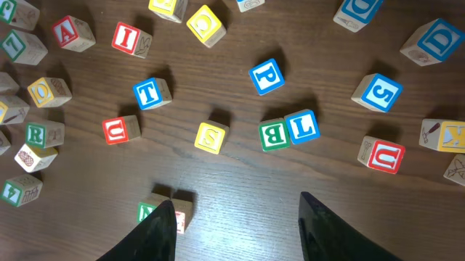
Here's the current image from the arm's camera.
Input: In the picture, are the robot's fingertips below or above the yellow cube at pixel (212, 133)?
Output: below
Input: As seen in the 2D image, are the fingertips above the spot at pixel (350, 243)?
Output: yes
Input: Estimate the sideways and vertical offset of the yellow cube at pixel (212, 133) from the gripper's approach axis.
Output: 21 mm left, 44 mm down
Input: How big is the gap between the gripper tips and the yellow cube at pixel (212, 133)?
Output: 176 mm
